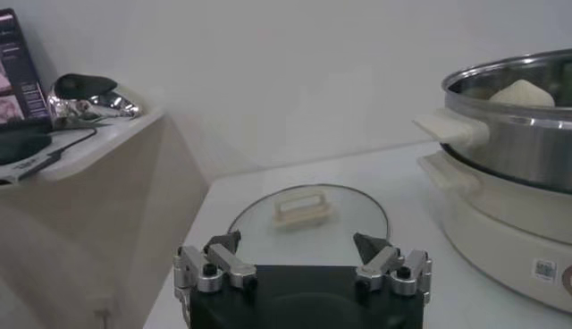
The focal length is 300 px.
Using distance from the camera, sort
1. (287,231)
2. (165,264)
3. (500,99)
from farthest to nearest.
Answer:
(165,264) → (287,231) → (500,99)

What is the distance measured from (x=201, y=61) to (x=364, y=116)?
0.395 metres

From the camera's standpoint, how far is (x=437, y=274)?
0.375 meters

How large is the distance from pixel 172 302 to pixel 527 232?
1.449 ft

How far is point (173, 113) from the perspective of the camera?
703 millimetres

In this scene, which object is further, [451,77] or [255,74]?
[255,74]

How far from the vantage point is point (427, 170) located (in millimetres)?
362

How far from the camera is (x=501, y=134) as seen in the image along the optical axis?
10.75 inches

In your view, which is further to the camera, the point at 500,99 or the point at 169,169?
the point at 169,169

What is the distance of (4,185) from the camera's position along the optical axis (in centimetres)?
37.6

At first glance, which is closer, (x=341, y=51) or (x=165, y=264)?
(x=341, y=51)

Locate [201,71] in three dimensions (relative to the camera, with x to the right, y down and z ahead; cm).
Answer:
(-19.4, -21.1, 66.1)

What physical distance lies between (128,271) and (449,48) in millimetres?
1066

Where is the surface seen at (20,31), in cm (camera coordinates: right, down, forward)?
(-56.6, -28.3, 61.9)

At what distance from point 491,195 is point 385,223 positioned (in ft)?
0.629

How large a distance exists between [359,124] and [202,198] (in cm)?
45.8

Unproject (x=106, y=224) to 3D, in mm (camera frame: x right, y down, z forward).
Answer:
(-518, 169, 837)

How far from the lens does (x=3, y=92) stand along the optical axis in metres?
0.649

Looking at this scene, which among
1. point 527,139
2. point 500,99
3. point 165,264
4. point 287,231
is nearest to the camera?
point 527,139

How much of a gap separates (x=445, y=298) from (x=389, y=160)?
0.378 meters

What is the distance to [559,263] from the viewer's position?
27.9 centimetres

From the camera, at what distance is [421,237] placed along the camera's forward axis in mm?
440

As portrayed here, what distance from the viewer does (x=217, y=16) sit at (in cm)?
61.1
